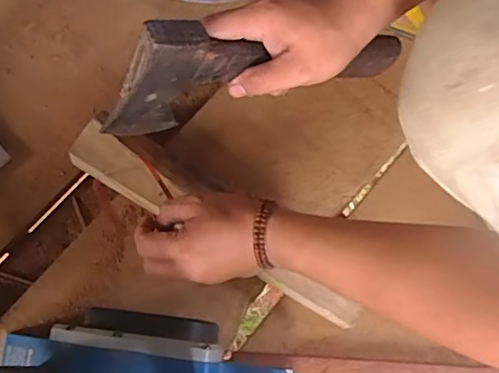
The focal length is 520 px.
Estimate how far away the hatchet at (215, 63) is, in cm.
43.8
